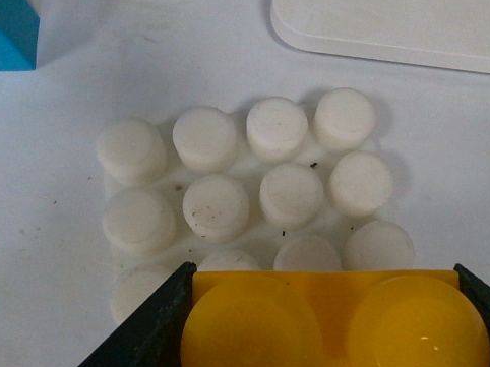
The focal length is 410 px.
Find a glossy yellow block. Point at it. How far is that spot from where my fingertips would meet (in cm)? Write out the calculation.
Where the fingertips would meet: at (322, 278), depth ≈ 10.2 cm
Glossy yellow block: at (252, 347), depth ≈ 6.9 cm
Forward = object depth − fingertip depth = 6.9 − 10.2 = -3.3 cm
Right of the fingertips ≈ -1.5 cm
Down from the fingertips ≈ 0.6 cm
Total distance = √(forward² + right² + down²) = √((-3.3)² + (-1.5)² + 0.6²) = 3.7 cm
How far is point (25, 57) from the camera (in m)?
0.188
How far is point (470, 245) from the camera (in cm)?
19.5
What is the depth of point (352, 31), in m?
0.204
